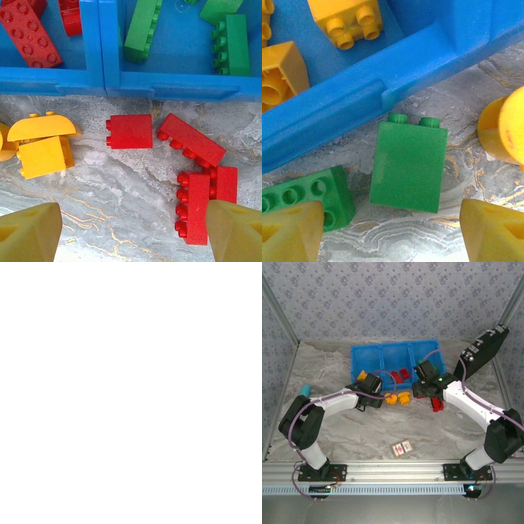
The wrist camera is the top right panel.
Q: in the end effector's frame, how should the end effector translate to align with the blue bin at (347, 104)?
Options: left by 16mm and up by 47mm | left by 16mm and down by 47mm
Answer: left by 16mm and up by 47mm
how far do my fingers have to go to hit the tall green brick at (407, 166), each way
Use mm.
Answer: Right by 8mm, up by 15mm and forward by 12mm
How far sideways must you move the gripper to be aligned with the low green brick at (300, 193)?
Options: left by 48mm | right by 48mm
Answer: left by 48mm
